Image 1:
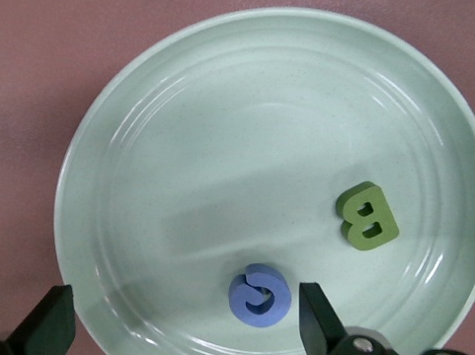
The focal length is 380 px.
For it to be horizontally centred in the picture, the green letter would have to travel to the left.
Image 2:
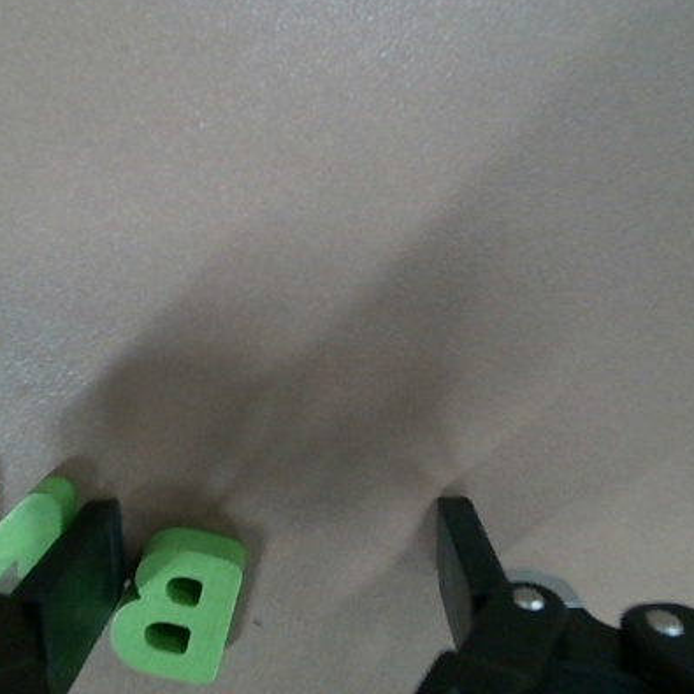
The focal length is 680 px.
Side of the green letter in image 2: left.
